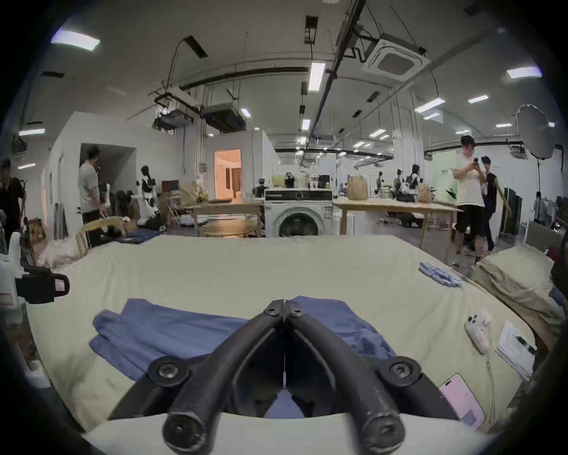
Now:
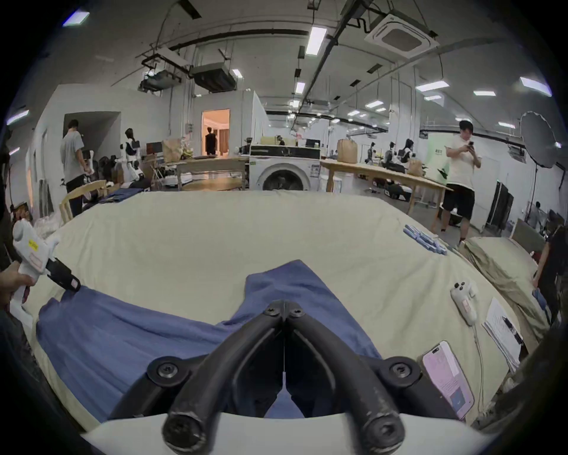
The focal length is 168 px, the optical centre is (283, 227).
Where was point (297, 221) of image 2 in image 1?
[318, 271]
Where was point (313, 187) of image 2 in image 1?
[327, 227]
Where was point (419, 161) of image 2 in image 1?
[427, 186]
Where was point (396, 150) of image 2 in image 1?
[404, 176]
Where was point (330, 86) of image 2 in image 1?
[334, 120]
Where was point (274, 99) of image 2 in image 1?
[282, 136]
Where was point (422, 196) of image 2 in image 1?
[434, 221]
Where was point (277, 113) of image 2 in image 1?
[285, 150]
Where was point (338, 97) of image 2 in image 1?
[342, 130]
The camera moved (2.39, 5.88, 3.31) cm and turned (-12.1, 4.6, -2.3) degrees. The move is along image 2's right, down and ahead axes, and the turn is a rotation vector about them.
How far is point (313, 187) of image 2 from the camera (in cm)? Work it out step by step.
Match in image 1: (327, 227)
Lens distortion: small
Corrected for the turn = (327, 227) rotated by (12.1, -4.6, 2.3) degrees = (314, 193)
Disparity in y = 193 − 187 = 6 px, too small to triangulate
Depth by eye ≈ 140.1 cm
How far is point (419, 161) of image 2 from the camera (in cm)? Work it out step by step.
Match in image 1: (427, 186)
Lens distortion: too large to triangulate
Depth by eye ≈ 168.3 cm
